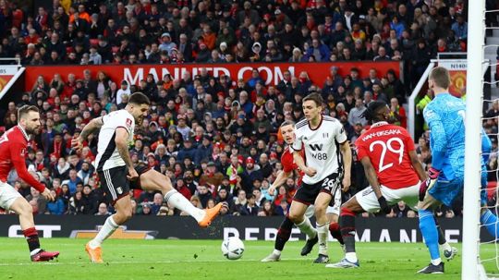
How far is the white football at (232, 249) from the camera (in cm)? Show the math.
Opposite edges: (221, 248), (244, 248)
Real size ≈ 30.9 cm
Apparent size = 244 - 221 = 23 px
Focal length ≈ 1080 px
Distance = focal length * real size / apparent size = 1080 * 30.9 / 23 = 1451.0 cm
